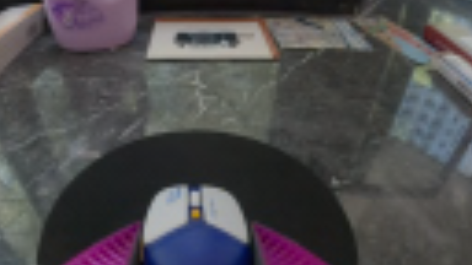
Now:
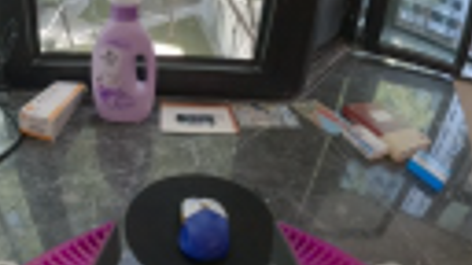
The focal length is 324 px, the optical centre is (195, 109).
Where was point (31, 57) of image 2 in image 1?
out of view
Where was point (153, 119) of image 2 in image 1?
[139, 43]
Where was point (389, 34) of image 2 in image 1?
out of view
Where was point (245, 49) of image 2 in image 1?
out of view
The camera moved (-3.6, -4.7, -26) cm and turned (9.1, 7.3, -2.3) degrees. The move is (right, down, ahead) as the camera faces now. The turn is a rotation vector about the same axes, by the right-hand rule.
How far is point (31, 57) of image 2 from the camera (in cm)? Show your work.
Match in image 1: out of view, so can't triangulate
Estimated depth: about 67.0 cm
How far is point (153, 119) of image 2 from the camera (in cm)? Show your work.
Match in image 1: (139, 43)
Lens distortion: small
Without the rotation = (139, 43) rotated by (-9.1, -7.3, 2.3) degrees = (99, 91)
Shift in x = 99 - 153 = -54 px
Pixels from centre = 99 - 195 = -96 px
Depth = (focal length * move right - pixels from centre * move ahead) / shift = (324 * (-3.6) - (-96) * (-26)) / (-54) = (-1166.4 - 2496) / (-54) = -3662.4 / (-54) = 67.8 cm
